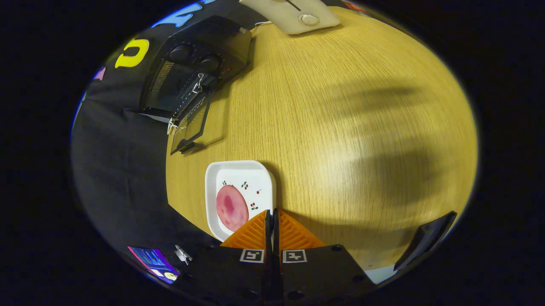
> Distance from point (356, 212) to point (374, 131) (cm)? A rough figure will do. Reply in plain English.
The direct distance between point (374, 131) and point (356, 212) works out to 9 cm.
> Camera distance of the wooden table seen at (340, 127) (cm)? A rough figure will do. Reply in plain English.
The distance from the camera to the wooden table seen at (340, 127) is 12 cm.
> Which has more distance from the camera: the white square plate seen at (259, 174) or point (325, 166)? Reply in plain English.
Of point (325, 166) and the white square plate seen at (259, 174), the camera is farther from the white square plate seen at (259, 174).
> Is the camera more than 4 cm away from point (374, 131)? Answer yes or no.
Yes
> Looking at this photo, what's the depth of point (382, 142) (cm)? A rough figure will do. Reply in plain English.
Measured from the camera, point (382, 142) is 10 cm away.
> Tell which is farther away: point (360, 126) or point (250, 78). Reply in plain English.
Between point (250, 78) and point (360, 126), the one that lies farther from the camera is point (250, 78).
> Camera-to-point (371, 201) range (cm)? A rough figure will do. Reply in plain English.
Along the camera's viewing axis, point (371, 201) is 10 cm out.
